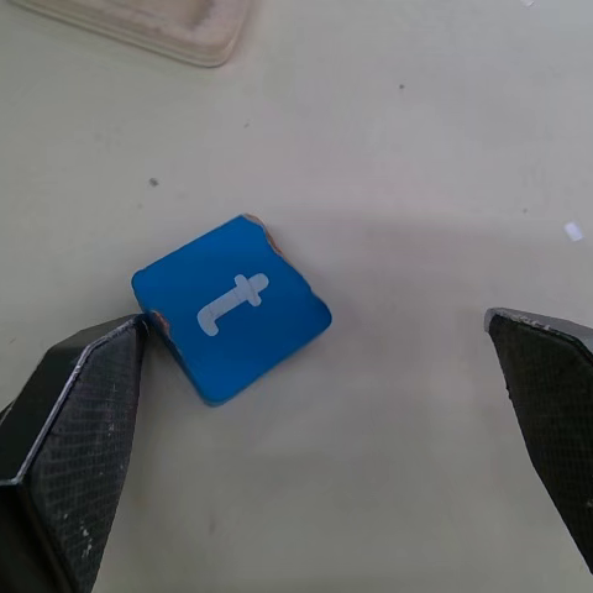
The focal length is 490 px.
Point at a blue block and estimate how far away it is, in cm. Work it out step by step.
Position in the image: (231, 308)
Opposite edges: (190, 242), (272, 364)
Apparent size = √((272 − 190)² + (364 − 242)²) = 147 px
Actual size ≈ 3.1 cm
Distance = focal length × actual size / apparent size = 490 × 3.1 / 147 = 10.3 cm
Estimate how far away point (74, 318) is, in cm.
10.3
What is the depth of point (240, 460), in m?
0.097
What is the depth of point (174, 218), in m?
0.114
